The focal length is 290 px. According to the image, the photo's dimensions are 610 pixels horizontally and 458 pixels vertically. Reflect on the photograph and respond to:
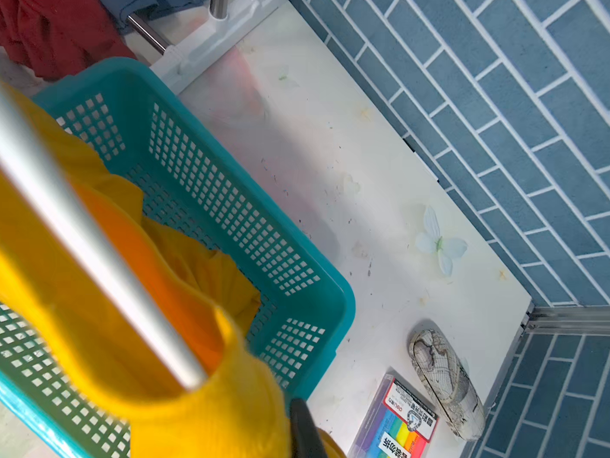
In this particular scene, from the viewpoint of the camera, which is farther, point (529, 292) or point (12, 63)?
point (529, 292)

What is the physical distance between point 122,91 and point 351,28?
39.7cm

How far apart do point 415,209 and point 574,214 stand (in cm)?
21.0

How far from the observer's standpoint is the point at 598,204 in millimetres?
459

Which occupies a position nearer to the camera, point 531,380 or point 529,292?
point 531,380

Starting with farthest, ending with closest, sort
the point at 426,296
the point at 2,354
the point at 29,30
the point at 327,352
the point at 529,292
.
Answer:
the point at 529,292, the point at 426,296, the point at 29,30, the point at 327,352, the point at 2,354

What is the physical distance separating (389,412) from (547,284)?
1.249 feet

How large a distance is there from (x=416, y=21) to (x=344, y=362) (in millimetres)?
469

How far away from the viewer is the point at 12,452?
0.240 meters

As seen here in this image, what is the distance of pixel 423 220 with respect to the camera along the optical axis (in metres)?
0.542

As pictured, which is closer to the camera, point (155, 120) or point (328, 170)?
point (155, 120)

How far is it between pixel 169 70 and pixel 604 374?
74.4 cm

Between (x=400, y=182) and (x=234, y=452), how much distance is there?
1.727 feet

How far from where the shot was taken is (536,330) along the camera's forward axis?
594 millimetres

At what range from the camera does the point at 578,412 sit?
1.544 feet

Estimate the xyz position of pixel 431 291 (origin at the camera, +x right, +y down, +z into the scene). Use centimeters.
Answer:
(20.7, 9.8, 51.3)

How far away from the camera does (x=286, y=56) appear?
1.631 ft

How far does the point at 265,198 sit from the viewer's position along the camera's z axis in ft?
1.003

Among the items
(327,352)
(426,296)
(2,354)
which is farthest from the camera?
(426,296)

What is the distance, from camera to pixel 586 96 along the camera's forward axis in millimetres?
403

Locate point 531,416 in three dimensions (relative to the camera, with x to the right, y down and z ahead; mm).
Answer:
(357, 280, 499)

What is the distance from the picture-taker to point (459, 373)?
459 millimetres

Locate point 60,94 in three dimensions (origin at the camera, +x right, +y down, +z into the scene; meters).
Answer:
(-0.216, -0.110, 0.238)
